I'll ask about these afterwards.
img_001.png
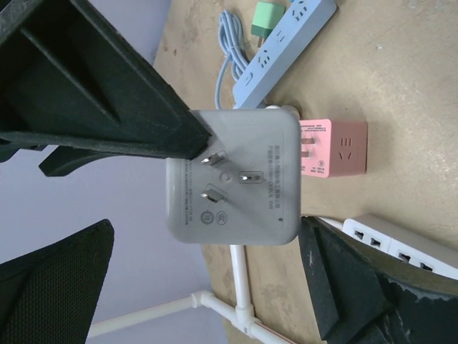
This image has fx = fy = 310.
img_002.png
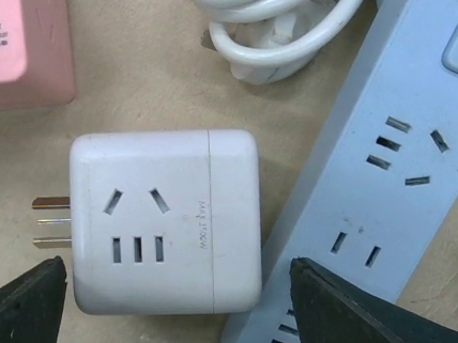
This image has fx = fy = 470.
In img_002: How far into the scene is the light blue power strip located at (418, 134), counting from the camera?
5.6 inches
